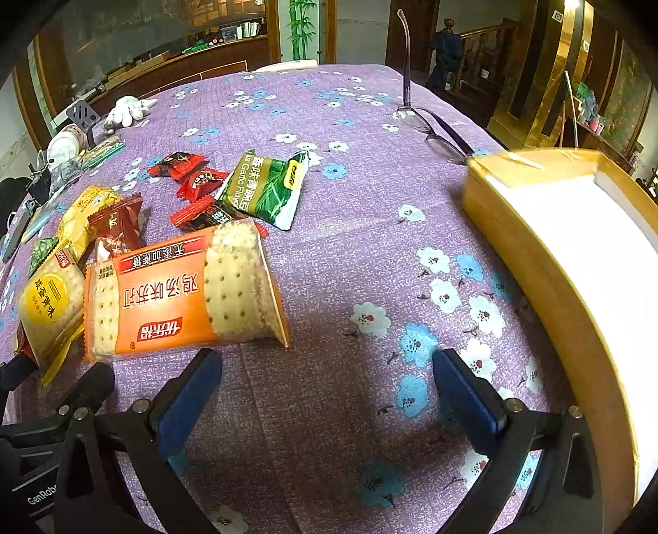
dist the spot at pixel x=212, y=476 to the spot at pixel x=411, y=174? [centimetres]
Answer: The estimated distance from the spot at pixel x=411, y=174 to the spot at pixel x=212, y=476 is 24.5 cm.
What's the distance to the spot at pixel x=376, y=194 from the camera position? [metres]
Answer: The spot at pixel x=376, y=194 has a depth from the camera of 0.177 m.
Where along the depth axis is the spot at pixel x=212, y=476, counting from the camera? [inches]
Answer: The spot at pixel x=212, y=476 appears at a camera distance of 3.1 in.
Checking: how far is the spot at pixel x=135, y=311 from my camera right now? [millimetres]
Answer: From where the picture was taken, the spot at pixel x=135, y=311 is about 99 mm away.
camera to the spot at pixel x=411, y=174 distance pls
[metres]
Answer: The spot at pixel x=411, y=174 appears at a camera distance of 0.193 m.
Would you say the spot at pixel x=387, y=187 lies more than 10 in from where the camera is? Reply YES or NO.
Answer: NO
